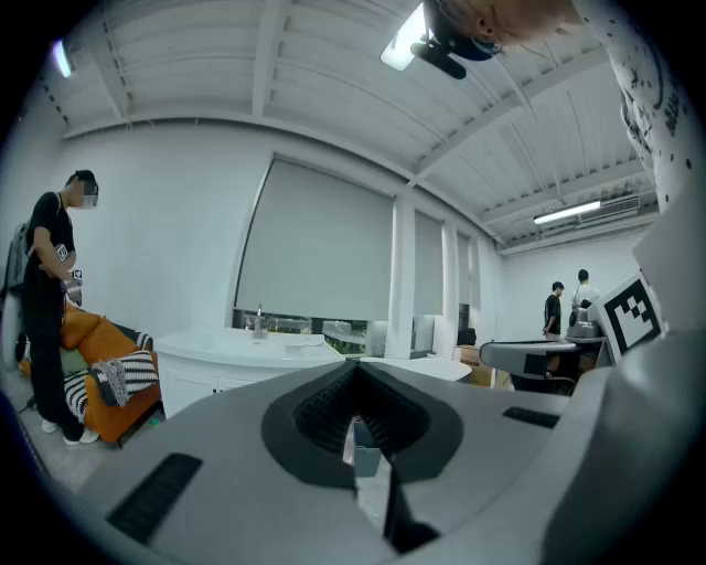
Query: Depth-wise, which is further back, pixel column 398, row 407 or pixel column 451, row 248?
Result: Pixel column 451, row 248.
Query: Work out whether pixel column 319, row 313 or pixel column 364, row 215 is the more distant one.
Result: Pixel column 364, row 215.
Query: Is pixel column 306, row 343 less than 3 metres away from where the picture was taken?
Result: Yes.
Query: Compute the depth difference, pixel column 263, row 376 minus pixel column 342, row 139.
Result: -0.73 metres.
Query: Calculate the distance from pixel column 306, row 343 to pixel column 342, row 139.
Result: 1.96 metres.
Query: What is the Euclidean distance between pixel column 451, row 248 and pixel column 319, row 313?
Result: 2.18 metres.
